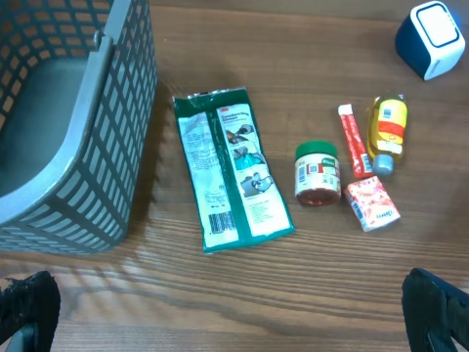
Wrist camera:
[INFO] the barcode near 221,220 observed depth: 47.4 centimetres
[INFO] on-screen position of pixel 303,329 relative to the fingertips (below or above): below
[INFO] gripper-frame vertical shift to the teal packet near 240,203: down by 18.0 centimetres
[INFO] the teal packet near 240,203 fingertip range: 39.3 centimetres
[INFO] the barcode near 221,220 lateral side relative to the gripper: left
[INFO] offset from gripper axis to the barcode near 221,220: left by 2.6 centimetres; down by 19.5 centimetres
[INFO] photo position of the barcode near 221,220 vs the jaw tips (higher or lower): higher
